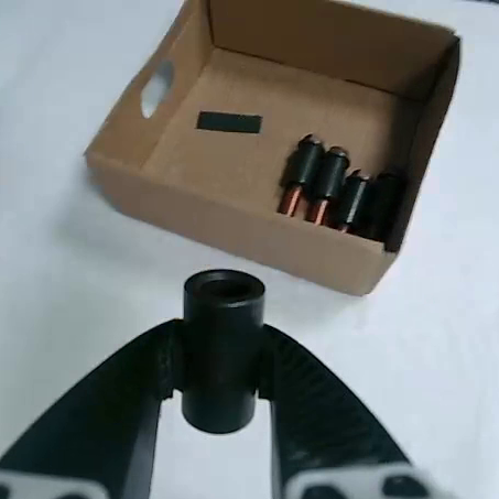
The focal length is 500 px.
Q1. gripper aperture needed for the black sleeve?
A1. 2.2 centimeters

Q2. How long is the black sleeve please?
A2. 4.5 centimeters

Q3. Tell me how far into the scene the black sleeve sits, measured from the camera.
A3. 12.4 centimeters

